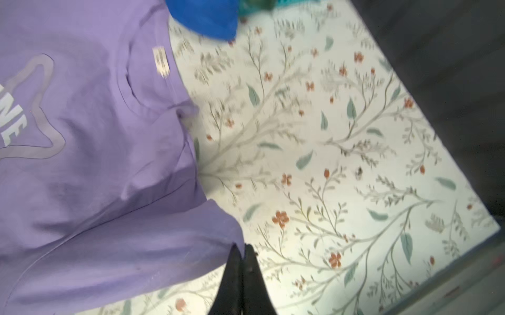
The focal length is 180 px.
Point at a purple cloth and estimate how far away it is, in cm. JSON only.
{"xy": [92, 114], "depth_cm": 23.7}
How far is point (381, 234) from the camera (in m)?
0.22
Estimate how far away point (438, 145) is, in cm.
24.7
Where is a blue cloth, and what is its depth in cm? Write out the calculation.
Pixel: (209, 16)
Opposite edges: (176, 20), (237, 20)
Apparent size = 237 - 176 = 61 px
Physical size ≈ 6.9 cm
Distance from the camera = focal length · physical size / apparent size = 180 · 6.9 / 61 = 20.4 cm
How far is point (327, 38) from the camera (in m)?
0.28
